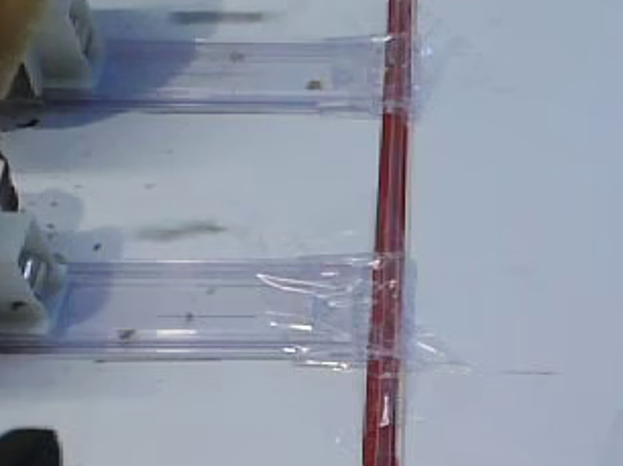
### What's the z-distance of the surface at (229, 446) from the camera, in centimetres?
29 centimetres

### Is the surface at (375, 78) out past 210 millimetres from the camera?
yes

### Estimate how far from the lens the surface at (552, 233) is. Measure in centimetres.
32 centimetres

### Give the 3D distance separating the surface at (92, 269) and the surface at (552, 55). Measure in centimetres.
18 centimetres

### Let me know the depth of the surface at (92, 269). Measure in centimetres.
33 centimetres

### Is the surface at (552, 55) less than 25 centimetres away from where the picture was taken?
no

